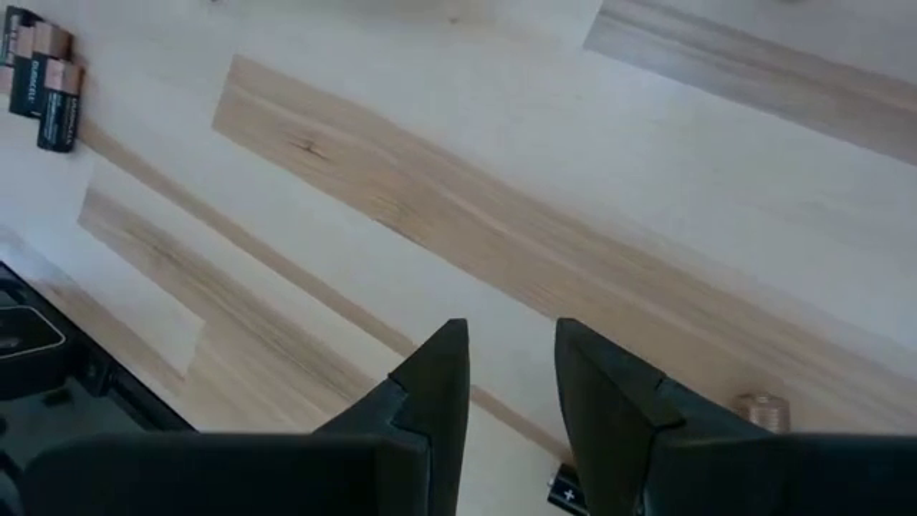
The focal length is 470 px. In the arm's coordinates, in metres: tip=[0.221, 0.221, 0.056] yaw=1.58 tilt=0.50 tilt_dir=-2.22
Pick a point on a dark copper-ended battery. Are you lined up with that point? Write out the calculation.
Dark copper-ended battery: at (59, 126)
Spot straight below the gripper: (565, 304)
Offset right in the picture ≈ -0.274 m
Offset up in the picture ≈ 0.085 m
Picture right, in the arm's axes = (cos(yaw), sin(yaw)) = (cos(1.58), sin(1.58)) = (-0.009, 1.000)
Picture up, in the arm's axes = (-sin(yaw), cos(yaw)) = (-1.000, -0.009)
Move = offset right × picture right + offset up × picture up = -0.274 × (-0.009, 1.000) + 0.085 × (-1.000, -0.009) = (-0.083, -0.275) m
Goal = tip + move = (0.221, 0.221) + (-0.083, -0.275) = (0.138, -0.054) m
Distance to move = √((-0.083)² + (-0.275)²) = 0.287 m
Lined up (within 0.02 m)? 0.287 ≥ 0.02, so no
